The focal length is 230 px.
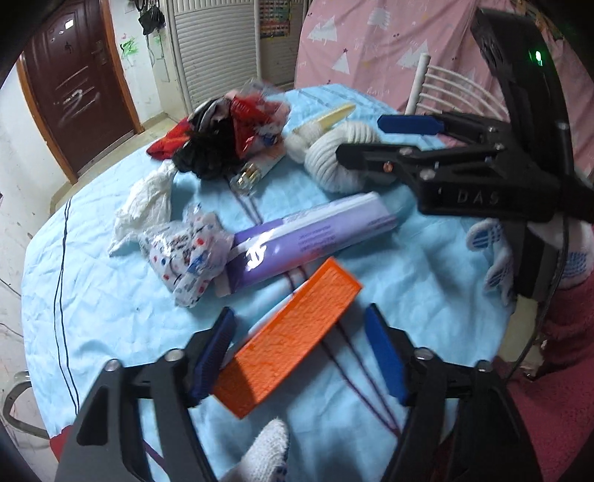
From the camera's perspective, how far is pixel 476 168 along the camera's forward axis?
0.075m

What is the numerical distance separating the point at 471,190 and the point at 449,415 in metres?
0.130

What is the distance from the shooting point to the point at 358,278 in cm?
14.1

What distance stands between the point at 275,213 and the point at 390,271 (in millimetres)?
93

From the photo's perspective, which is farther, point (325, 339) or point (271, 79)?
point (271, 79)

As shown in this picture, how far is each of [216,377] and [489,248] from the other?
0.234 metres

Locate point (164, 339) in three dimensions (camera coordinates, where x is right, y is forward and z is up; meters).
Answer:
(-0.083, 0.116, -0.054)

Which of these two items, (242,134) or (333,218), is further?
(242,134)

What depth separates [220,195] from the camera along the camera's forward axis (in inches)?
6.94

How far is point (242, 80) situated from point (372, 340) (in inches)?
84.39

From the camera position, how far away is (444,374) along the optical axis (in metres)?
0.060

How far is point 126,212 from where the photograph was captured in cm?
13.5

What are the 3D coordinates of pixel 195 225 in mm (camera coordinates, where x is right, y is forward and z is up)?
(-57, 118, 16)

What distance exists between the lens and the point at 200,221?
0.119 metres

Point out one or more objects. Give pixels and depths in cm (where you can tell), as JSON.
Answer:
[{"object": "orange block", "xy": [290, 337], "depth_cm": 9.8}, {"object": "blue sheet", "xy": [93, 297]}]

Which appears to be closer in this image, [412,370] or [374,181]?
[412,370]

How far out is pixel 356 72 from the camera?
40.51 inches

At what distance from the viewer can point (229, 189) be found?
18.0 cm
